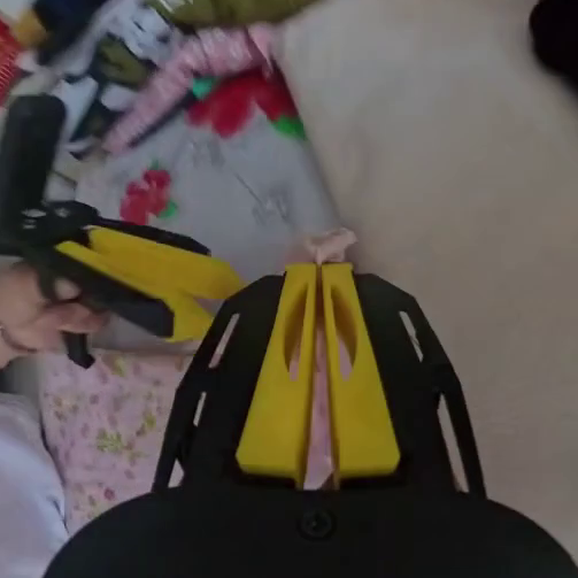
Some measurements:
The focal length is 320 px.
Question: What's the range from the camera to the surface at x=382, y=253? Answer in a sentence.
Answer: The range from the camera to the surface at x=382, y=253 is 23 cm.

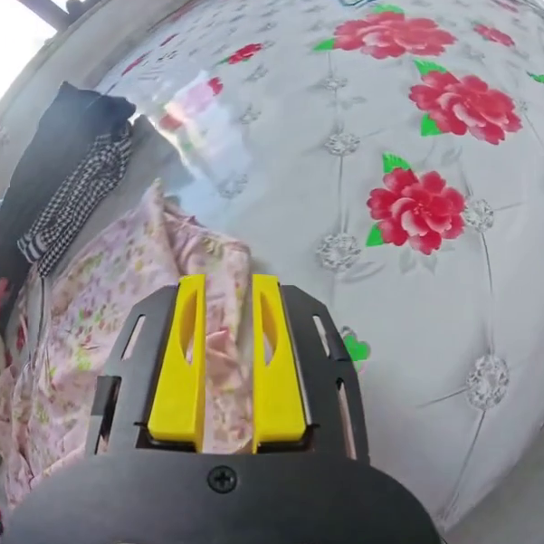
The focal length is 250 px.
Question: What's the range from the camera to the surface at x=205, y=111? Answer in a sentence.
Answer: The range from the camera to the surface at x=205, y=111 is 39 cm.

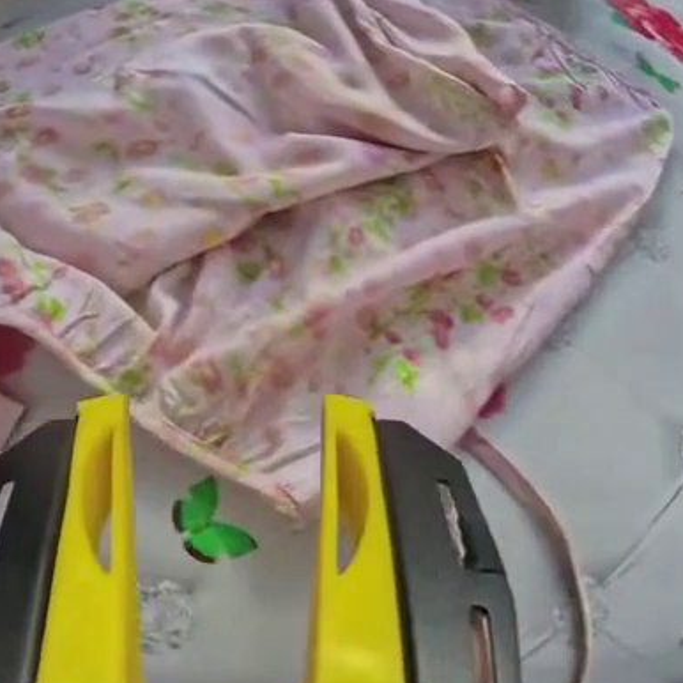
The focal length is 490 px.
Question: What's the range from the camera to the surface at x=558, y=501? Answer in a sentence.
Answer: The range from the camera to the surface at x=558, y=501 is 25 cm.

